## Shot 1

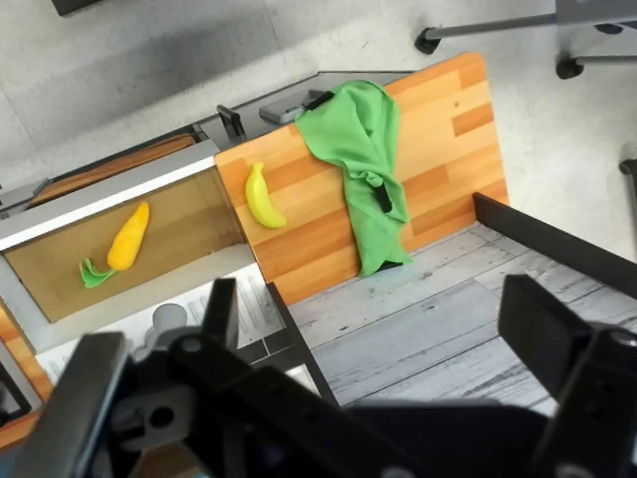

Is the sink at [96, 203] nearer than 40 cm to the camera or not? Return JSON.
{"answer": false}
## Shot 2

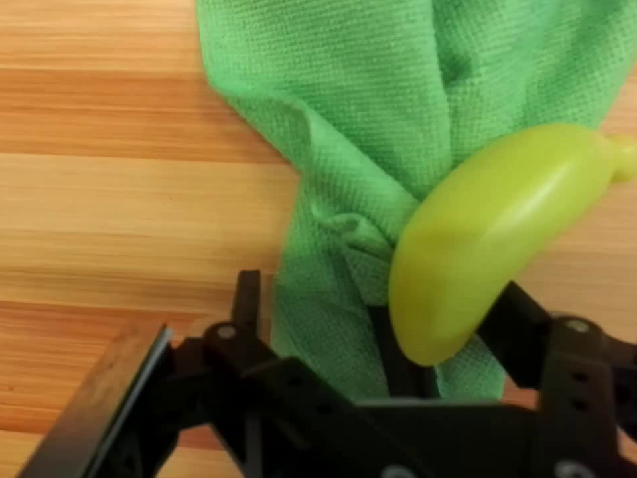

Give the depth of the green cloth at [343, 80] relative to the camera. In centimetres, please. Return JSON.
{"answer_cm": 15.5}
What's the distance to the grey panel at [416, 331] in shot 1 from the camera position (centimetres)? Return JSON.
{"answer_cm": 58.7}
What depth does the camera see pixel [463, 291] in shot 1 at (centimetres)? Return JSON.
{"answer_cm": 62.1}
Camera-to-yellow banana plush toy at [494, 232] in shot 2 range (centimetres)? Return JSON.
{"answer_cm": 13.4}
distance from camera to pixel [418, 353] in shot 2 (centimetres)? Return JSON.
{"answer_cm": 15.2}
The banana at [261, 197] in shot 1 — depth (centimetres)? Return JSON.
{"answer_cm": 63.6}
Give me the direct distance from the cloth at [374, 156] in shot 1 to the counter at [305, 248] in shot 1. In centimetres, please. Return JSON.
{"answer_cm": 15.9}
